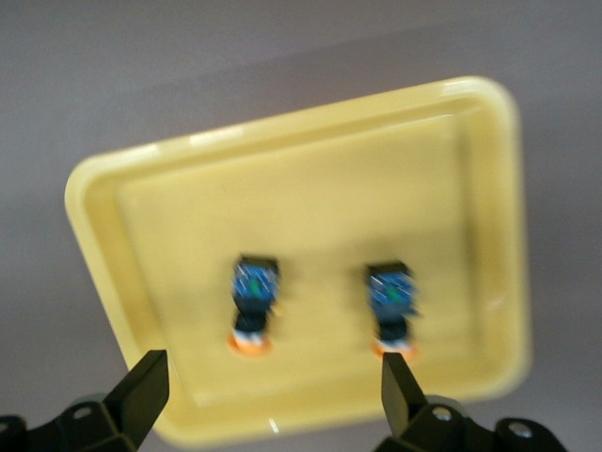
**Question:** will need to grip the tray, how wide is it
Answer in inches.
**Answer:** Something like 14.0 inches.

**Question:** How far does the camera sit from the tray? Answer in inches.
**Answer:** It's about 11.7 inches away.

